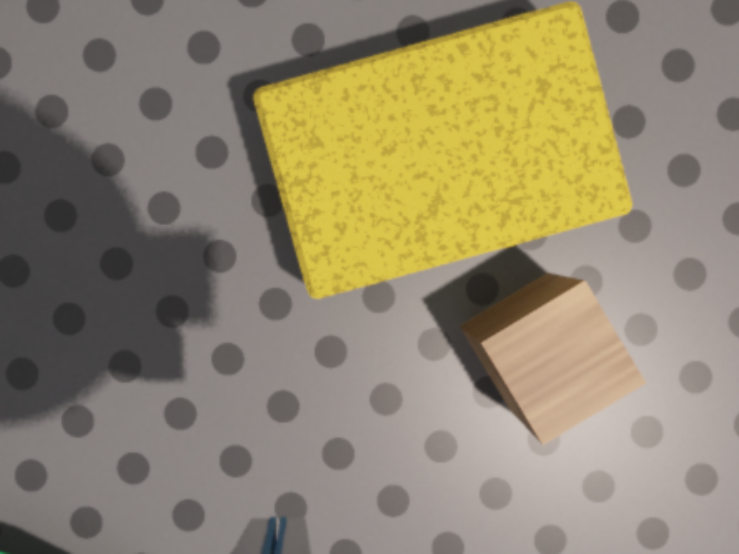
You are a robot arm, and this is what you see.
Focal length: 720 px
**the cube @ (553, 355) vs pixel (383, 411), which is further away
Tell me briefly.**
From the camera's viewpoint, the farther of the cube @ (553, 355) and pixel (383, 411) is pixel (383, 411).

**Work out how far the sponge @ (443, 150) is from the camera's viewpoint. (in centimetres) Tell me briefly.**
In this image, the depth of the sponge @ (443, 150) is roughly 20.2 cm.

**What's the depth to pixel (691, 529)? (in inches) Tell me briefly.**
Seen from the camera, pixel (691, 529) lies at a depth of 9.5 in.

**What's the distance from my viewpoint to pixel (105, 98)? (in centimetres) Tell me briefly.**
From the lens, pixel (105, 98) is about 22.1 cm away.

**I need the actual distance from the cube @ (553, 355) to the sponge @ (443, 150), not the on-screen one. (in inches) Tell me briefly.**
Straight-line distance, the cube @ (553, 355) to the sponge @ (443, 150): 2.5 in.

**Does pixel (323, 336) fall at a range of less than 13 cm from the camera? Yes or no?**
no

